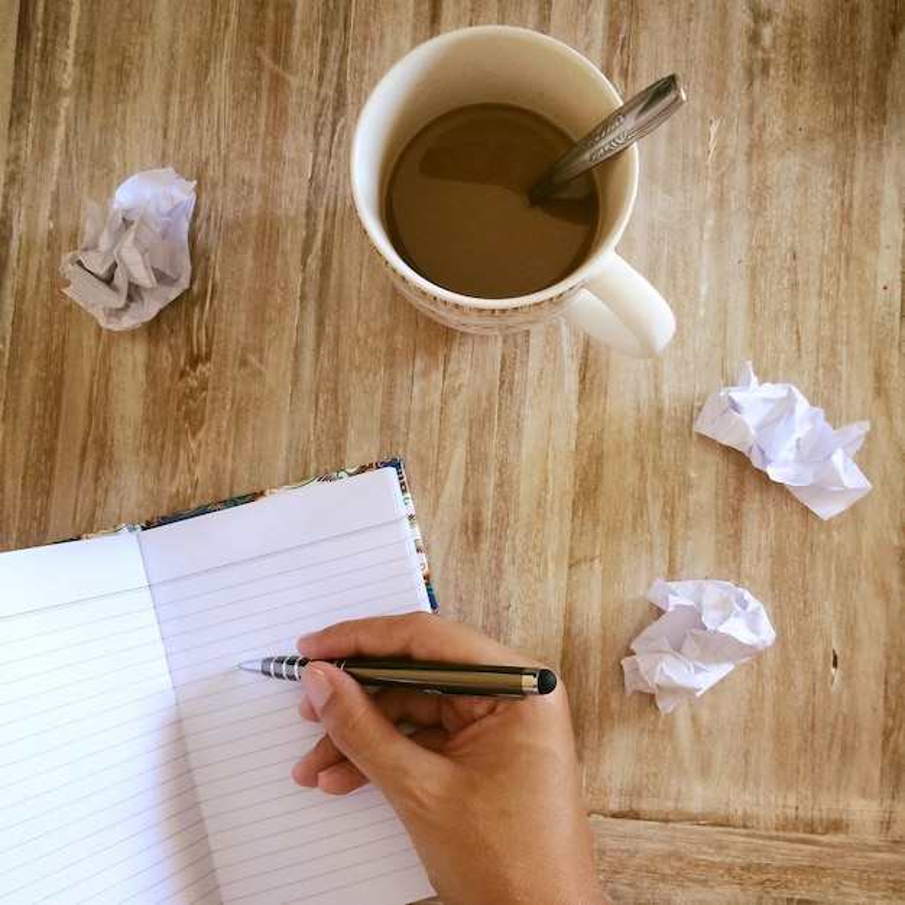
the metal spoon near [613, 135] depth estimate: 37.8 cm
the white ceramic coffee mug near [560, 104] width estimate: 9.3 cm
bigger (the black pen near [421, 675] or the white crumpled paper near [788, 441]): The black pen
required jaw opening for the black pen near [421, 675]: 0.9 cm
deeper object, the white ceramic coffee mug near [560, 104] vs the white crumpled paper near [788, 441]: The white crumpled paper
